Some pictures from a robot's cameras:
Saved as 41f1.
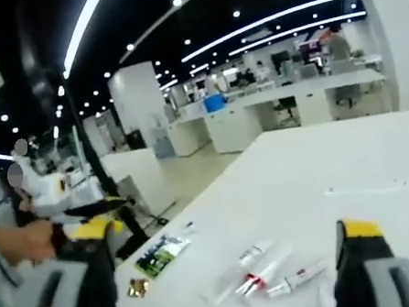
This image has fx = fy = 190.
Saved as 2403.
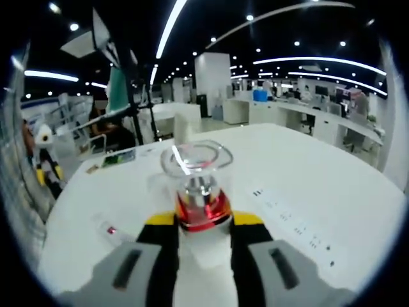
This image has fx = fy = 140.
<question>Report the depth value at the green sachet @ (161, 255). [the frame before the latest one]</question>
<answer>approximately 19.1 inches</answer>
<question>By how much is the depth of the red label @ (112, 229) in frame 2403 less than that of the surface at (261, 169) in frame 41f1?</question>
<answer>23.2 inches</answer>
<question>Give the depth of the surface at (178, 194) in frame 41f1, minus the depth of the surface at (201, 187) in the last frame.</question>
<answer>95.6 inches</answer>
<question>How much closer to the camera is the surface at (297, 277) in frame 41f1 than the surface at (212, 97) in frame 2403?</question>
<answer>159.7 inches</answer>
